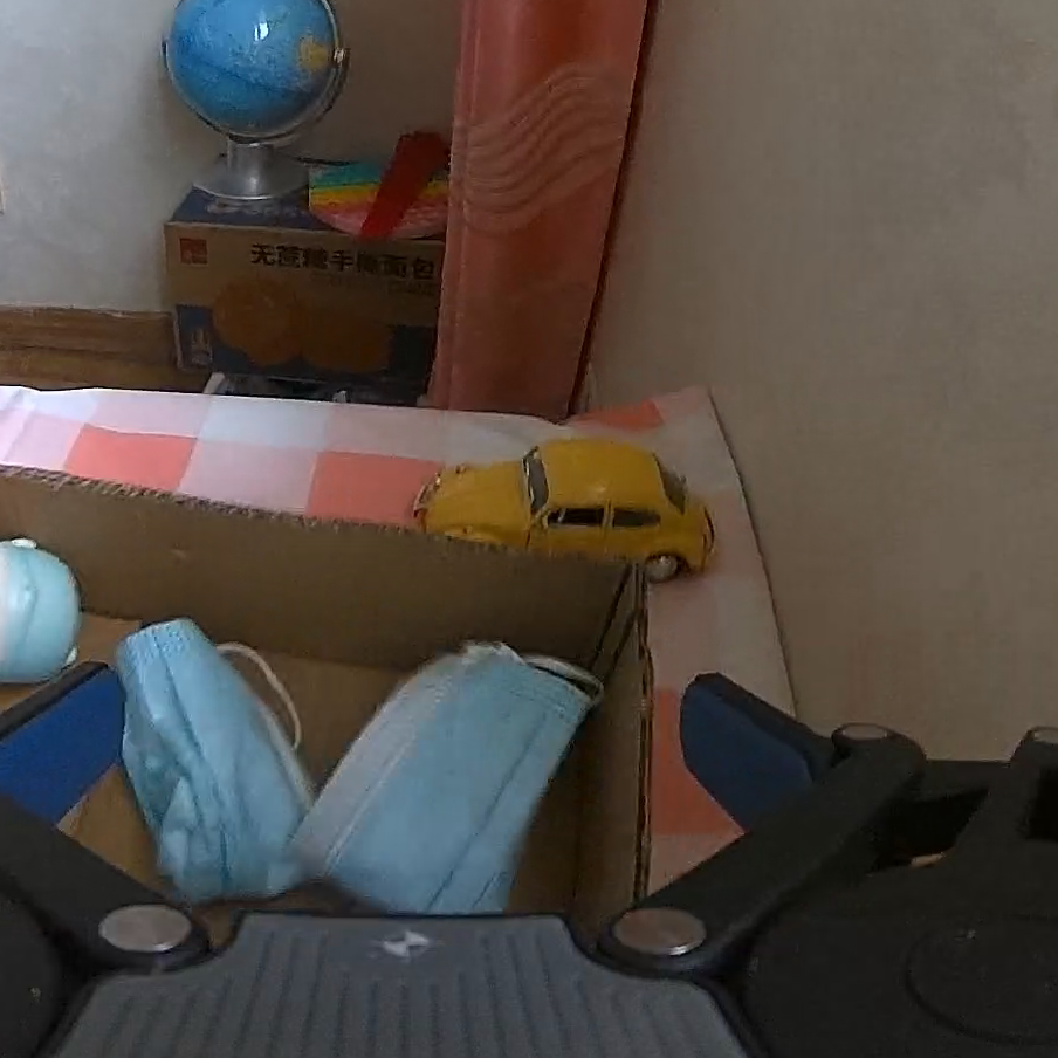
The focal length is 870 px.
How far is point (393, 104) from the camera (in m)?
1.071
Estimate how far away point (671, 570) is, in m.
0.335
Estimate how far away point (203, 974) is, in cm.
5.1
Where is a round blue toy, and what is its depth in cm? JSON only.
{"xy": [249, 49], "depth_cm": 84.1}
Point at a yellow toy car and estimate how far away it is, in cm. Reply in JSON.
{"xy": [575, 493], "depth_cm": 31.6}
